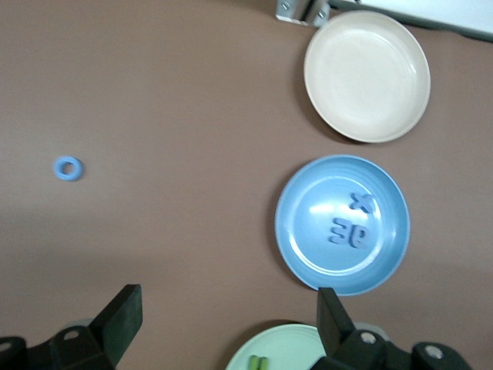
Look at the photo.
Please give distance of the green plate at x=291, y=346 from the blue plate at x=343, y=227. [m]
0.183 m
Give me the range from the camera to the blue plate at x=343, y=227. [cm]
43.8 cm
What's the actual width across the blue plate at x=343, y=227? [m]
0.200 m
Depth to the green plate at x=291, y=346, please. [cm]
41.3 cm
